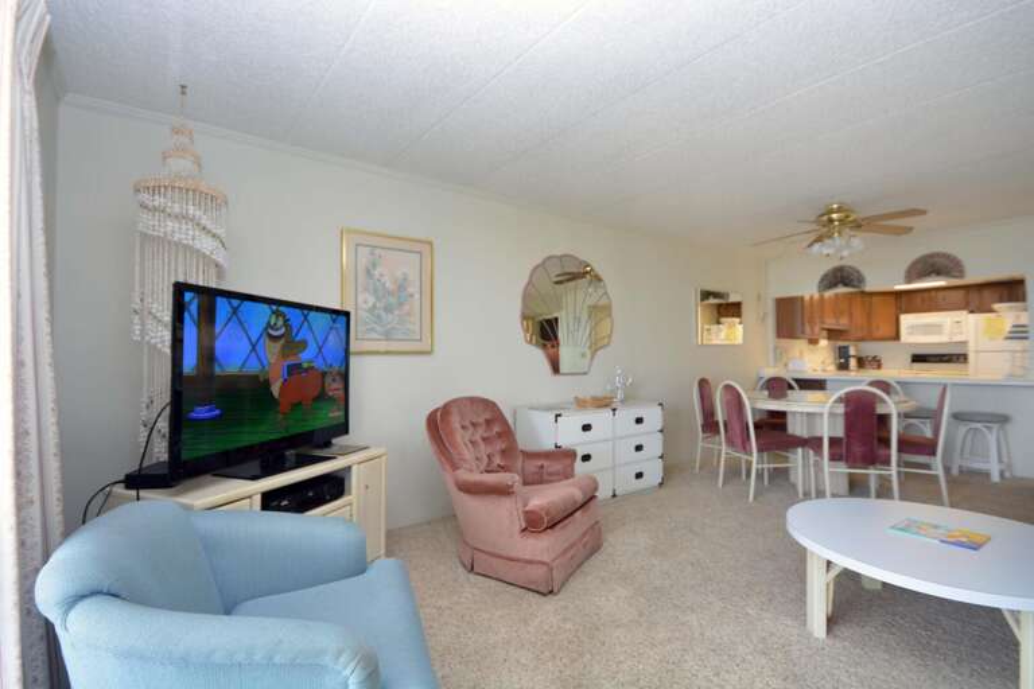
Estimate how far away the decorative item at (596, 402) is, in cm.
428.3
